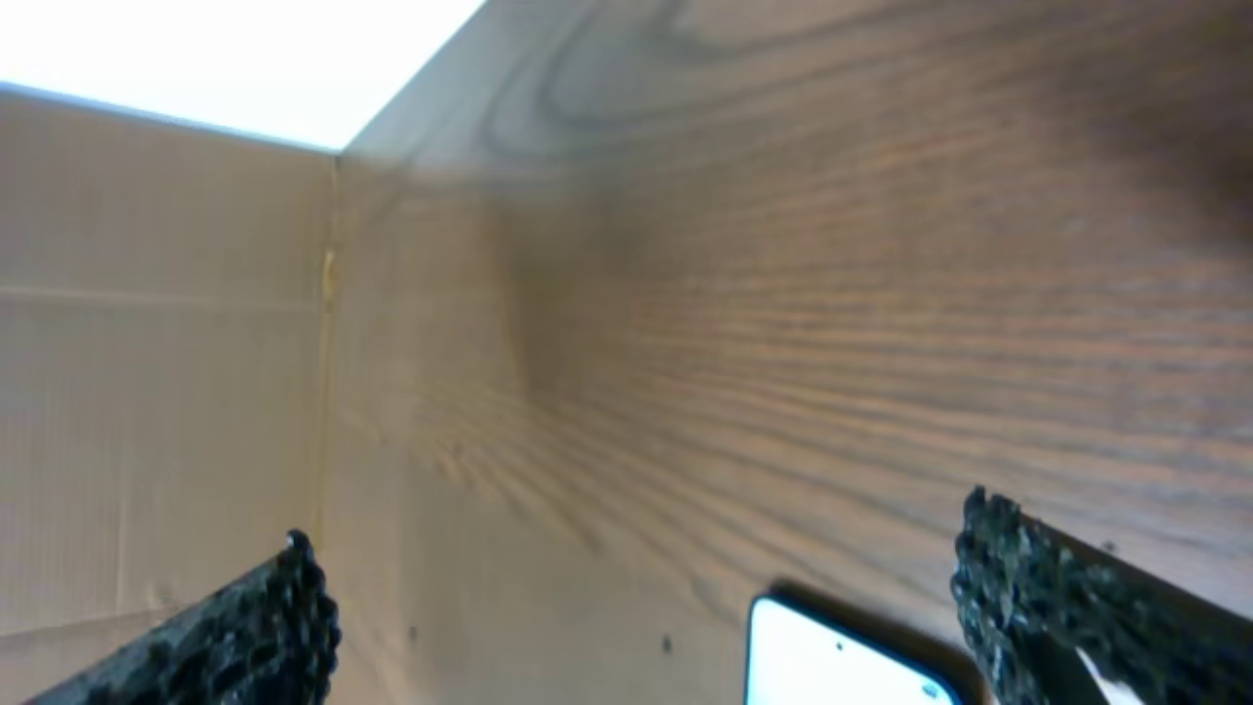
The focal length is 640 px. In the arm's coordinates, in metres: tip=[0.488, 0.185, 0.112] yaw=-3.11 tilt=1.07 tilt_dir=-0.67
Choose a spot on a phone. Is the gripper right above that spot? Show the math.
Phone: pixel (842, 662)
Going straight down, the gripper lands at: (996, 532)
Offset right in the image ~ -0.047 m
Offset up in the image ~ -0.044 m
Image right, in the arm's axes = (cos(yaw), sin(yaw)) = (cos(-3.11), sin(-3.11)) = (-1.000, -0.032)
Image up, in the arm's axes = (-sin(yaw), cos(yaw)) = (0.032, -1.000)
Move = offset right * image right + offset up * image up = -0.047 * (-1.000, -0.032) + (-0.044) * (0.032, -1.000) = (0.046, 0.046) m
New position = tip + move = (0.488, 0.185) + (0.046, 0.046) = (0.534, 0.231) m
Distance to move = sqrt(0.046**2 + 0.046**2) = 0.065 m
Lined up (within 0.02 m)? 0.065 >= 0.02, so no
